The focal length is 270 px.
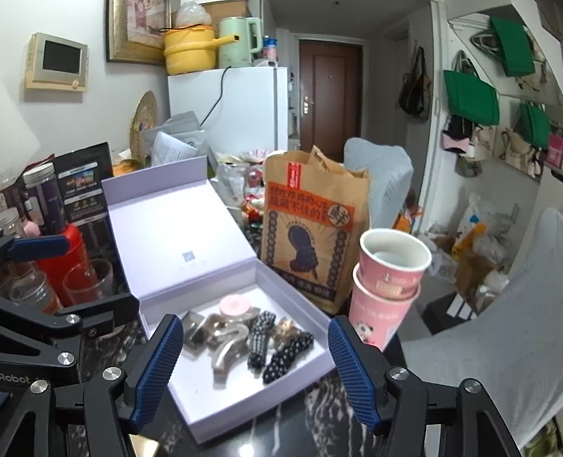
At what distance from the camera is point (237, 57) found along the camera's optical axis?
95.3 centimetres

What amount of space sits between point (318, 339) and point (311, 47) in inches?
154.09

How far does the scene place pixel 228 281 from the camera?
17.69 inches

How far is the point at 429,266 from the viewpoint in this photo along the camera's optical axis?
1717 mm

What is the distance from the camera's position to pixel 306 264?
42.0 centimetres

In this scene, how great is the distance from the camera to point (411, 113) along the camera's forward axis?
186.7 centimetres

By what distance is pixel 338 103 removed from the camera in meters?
3.545

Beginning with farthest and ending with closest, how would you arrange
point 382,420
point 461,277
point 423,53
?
point 423,53, point 461,277, point 382,420

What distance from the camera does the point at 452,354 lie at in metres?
0.599

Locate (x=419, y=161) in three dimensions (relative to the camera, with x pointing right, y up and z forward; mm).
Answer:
(1129, 557, 1955)

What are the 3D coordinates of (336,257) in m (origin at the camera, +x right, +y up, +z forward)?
(0.080, -0.042, 0.388)

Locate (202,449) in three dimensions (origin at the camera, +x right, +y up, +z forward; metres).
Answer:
(-0.083, -0.247, 0.219)

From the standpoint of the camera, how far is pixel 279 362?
12.51 inches

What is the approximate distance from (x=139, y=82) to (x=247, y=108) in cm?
46.6

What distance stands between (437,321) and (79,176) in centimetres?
153.4

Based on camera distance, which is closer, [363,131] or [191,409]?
[191,409]

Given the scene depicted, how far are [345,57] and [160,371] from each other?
13.467ft

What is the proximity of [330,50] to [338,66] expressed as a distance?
0.259 metres

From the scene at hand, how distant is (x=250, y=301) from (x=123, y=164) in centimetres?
57.4

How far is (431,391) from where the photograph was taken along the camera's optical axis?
0.234 feet

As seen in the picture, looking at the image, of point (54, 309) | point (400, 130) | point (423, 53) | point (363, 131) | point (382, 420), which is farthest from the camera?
point (363, 131)

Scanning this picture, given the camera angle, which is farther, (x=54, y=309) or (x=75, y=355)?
(x=54, y=309)

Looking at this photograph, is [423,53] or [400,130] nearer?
[423,53]
